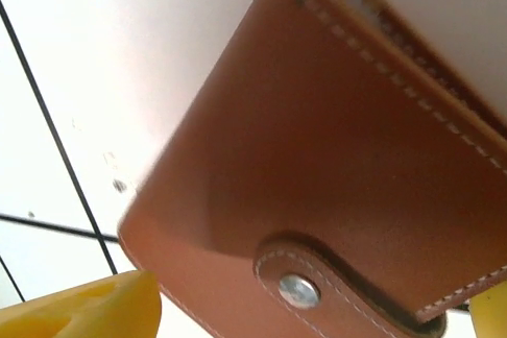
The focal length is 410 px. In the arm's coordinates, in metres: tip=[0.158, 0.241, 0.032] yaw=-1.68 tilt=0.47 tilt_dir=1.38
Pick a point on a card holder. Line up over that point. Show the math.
Card holder: pixel (357, 174)
Where the gripper would land: (313, 290)
Gap right in the image: about 0.011 m
Gap up in the image: about 0.034 m
Image right, in the arm's axes = (cos(yaw), sin(yaw)) = (cos(-1.68), sin(-1.68)) = (-0.109, -0.994)
Image up, in the arm's axes = (-sin(yaw), cos(yaw)) = (0.994, -0.109)
Move = gap right * image right + gap up * image up = 0.011 * (-0.109, -0.994) + 0.034 * (0.994, -0.109) = (0.033, -0.015) m
New position = tip + move = (0.158, 0.241) + (0.033, -0.015) = (0.191, 0.226) m
Length of the move = sqrt(0.033^2 + (-0.015)^2) = 0.036 m
Lined up already (within 0.02 m)? 0.036 >= 0.02, so no
